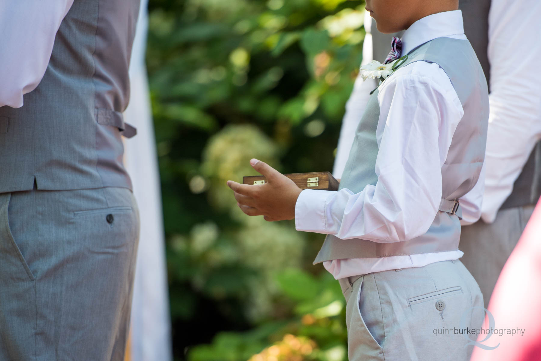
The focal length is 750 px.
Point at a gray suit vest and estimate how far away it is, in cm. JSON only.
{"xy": [451, 170], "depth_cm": 128.6}
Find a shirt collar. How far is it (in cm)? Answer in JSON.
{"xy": [432, 29], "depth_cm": 131.3}
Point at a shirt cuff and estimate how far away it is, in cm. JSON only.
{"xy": [312, 210], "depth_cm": 126.6}
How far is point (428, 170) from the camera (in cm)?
120.9
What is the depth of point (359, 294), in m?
1.295
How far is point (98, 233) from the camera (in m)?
1.406
